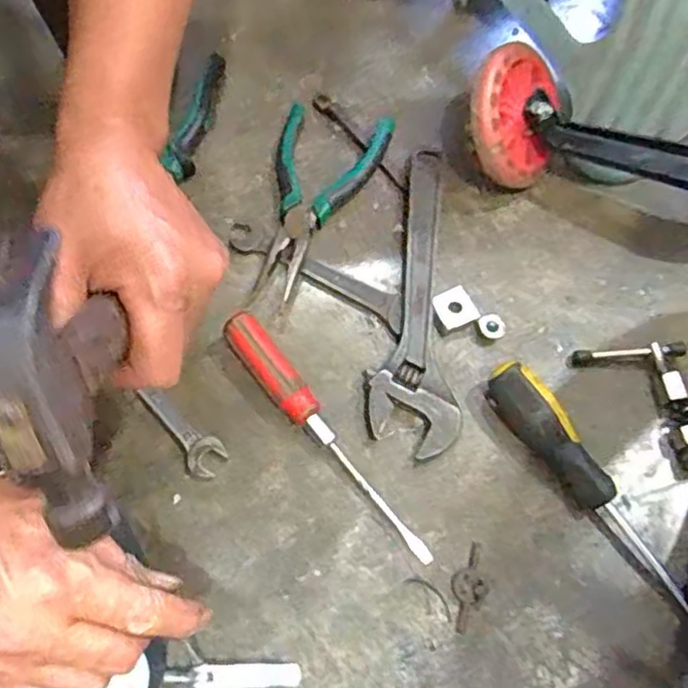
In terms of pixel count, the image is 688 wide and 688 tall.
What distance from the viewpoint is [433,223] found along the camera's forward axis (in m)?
0.519

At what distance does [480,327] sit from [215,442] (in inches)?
8.00

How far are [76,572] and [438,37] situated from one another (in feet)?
1.819

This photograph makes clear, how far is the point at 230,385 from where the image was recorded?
1.539ft

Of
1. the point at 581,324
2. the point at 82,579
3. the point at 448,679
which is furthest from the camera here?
the point at 581,324

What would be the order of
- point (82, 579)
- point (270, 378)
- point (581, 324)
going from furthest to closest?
point (581, 324) → point (270, 378) → point (82, 579)

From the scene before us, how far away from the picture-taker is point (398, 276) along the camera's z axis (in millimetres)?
521

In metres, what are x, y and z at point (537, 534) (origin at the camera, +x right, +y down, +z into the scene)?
(0.118, 0.119, 0.442)

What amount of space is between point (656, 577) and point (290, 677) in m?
0.227

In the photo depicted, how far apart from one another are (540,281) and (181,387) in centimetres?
27.6

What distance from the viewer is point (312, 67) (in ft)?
2.007

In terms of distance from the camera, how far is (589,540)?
1.450 ft

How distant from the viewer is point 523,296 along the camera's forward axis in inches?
20.45

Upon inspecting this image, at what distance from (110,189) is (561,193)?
392mm

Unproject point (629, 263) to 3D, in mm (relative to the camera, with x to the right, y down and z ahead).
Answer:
(213, -61, 542)

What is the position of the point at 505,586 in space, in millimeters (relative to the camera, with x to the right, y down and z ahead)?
(95, 147, 426)

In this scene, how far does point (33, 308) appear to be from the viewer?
20.5 cm

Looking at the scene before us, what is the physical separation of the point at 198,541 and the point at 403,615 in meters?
0.134

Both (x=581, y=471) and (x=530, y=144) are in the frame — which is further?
(x=530, y=144)

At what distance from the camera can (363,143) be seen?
556 mm

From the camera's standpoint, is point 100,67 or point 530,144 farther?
point 530,144

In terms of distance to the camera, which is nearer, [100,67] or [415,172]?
[100,67]

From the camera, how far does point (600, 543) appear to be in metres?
0.442
